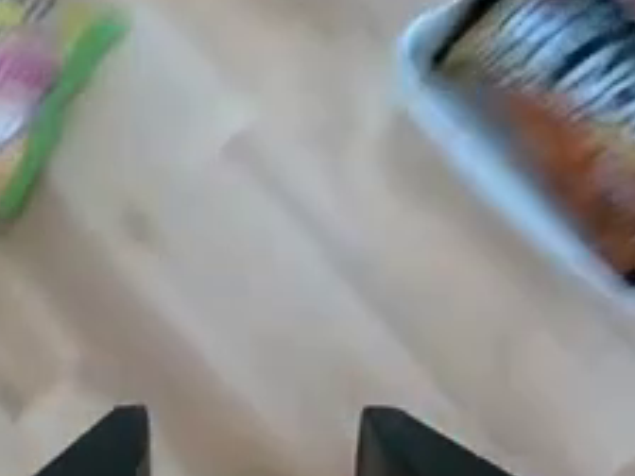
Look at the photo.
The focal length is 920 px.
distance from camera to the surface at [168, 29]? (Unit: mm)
419
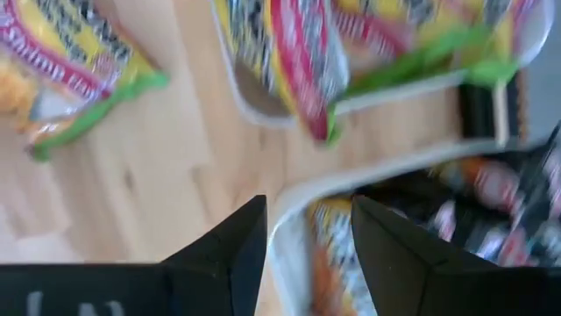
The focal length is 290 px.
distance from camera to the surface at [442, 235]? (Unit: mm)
156
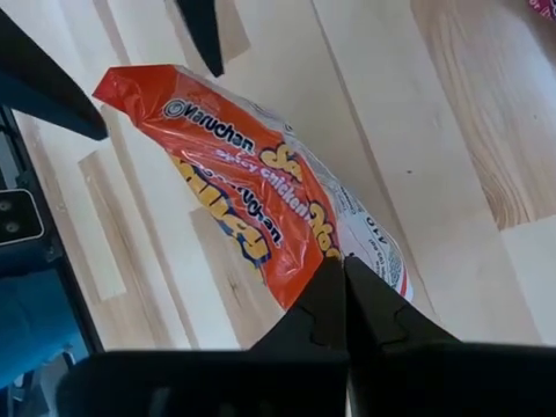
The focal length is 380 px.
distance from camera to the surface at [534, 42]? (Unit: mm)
159
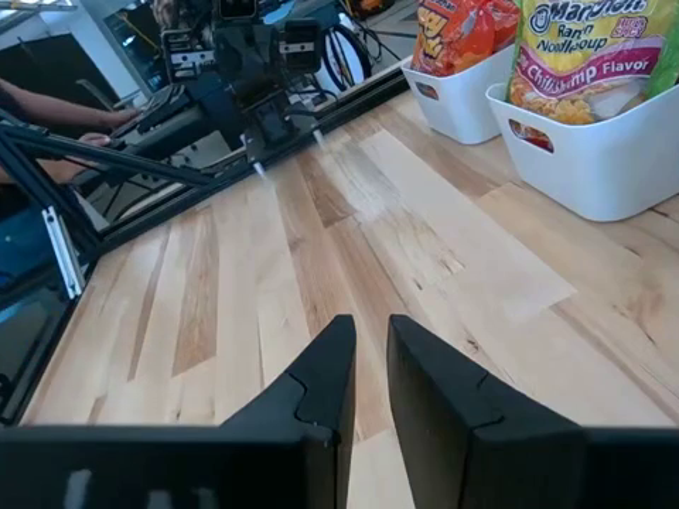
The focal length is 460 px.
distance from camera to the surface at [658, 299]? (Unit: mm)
256
